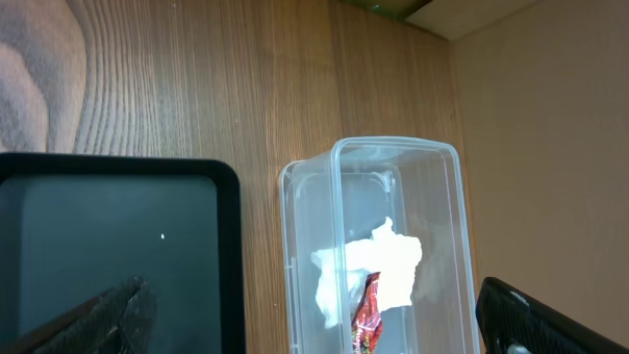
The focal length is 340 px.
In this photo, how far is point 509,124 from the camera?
20.70 inches

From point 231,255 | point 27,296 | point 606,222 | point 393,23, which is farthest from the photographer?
point 393,23

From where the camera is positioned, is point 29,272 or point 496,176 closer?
point 29,272

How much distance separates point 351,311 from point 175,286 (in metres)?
0.188

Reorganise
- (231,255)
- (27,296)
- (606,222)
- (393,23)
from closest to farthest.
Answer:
(27,296)
(231,255)
(606,222)
(393,23)

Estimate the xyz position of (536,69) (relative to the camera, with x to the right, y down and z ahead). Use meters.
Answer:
(0.329, -0.160, 0.493)

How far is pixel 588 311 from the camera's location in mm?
439

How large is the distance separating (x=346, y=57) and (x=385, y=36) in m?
0.098

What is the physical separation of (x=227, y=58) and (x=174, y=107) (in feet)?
0.276

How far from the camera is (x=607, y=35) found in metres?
0.425

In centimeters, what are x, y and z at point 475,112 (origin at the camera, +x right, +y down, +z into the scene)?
(27.5, -10.9, 57.3)

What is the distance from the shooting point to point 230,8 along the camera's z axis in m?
0.381

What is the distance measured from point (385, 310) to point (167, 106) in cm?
36.1

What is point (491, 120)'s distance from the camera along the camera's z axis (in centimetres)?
55.1

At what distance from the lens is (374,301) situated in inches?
14.79

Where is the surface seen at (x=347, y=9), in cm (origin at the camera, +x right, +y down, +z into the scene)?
(4.7, -23.9, 48.1)

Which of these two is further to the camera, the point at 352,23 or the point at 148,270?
the point at 352,23

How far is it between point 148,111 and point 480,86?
0.509 meters

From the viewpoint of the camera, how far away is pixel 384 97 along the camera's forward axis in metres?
0.500

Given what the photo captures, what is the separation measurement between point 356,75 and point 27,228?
39.8 cm

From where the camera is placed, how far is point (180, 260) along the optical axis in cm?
31.7

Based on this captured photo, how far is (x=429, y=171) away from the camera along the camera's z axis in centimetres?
43.4

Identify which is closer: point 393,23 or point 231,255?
point 231,255
